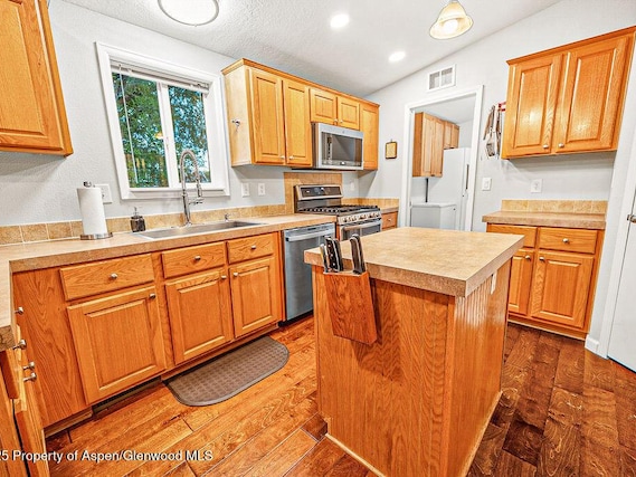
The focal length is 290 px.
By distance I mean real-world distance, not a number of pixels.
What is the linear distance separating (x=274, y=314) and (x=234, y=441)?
100 cm

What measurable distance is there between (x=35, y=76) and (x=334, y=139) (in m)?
2.23

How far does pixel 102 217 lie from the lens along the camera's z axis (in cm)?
172

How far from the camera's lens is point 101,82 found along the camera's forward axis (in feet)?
6.20

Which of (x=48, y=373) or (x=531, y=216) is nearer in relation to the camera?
(x=48, y=373)

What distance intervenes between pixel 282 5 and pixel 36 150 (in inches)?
68.4

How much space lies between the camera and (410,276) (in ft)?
2.91

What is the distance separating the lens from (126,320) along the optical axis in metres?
1.56

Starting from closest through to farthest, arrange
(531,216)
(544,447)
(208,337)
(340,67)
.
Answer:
1. (544,447)
2. (208,337)
3. (531,216)
4. (340,67)

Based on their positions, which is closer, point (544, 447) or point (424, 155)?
point (544, 447)

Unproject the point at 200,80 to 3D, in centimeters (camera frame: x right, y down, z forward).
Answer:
(-96, -129, 236)

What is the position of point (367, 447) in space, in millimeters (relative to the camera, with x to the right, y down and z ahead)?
(205, 867, 1182)

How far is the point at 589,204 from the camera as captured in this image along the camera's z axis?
236cm

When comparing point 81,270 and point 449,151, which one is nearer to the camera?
point 81,270

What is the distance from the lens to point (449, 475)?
1.00 meters

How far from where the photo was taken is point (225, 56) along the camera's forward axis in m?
2.46

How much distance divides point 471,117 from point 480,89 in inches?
99.5

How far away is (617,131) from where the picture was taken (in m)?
2.02

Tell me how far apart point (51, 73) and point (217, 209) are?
4.18ft

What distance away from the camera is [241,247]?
202 cm

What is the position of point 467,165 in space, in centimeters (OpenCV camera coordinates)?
(245, -118, 461)

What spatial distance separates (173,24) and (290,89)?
38.1 inches

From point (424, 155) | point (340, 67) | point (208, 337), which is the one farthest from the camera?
point (424, 155)
